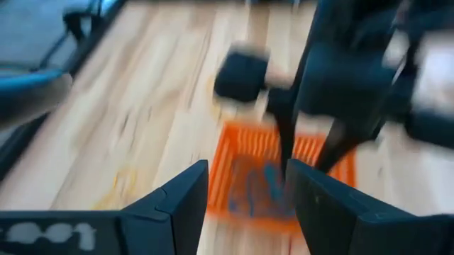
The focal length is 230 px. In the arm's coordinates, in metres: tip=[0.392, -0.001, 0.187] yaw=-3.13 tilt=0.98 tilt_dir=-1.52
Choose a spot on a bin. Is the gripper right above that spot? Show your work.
Bin: at (244, 153)
Going straight down, the gripper lands at: (248, 243)
Error right in the image ~ 0.000 m
Error up in the image ~ 0.114 m
Image right, in the arm's axes = (cos(yaw), sin(yaw)) = (cos(-3.13), sin(-3.13)) = (-1.000, -0.012)
Image up, in the arm's axes = (-sin(yaw), cos(yaw)) = (0.012, -1.000)
Move = error right * image right + error up * image up = 0.000 * (-1.000, -0.012) + 0.114 * (0.012, -1.000) = (0.001, -0.114) m
New position = tip + move = (0.392, -0.001) + (0.001, -0.114) = (0.393, -0.115) m
Distance to move = sqrt(0.001**2 + (-0.114)**2) = 0.114 m
Lined up (within 0.02 m)? 0.114 >= 0.02, so no
